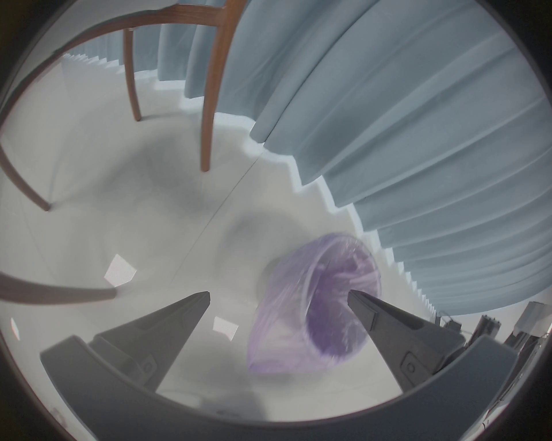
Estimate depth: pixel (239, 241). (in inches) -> 16.4in
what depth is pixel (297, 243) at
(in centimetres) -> 50.3cm
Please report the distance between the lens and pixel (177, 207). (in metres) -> 0.358m
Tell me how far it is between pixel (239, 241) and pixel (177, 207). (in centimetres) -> 19.6cm
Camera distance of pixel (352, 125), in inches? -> 13.4in
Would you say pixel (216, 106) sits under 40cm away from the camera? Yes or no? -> Yes
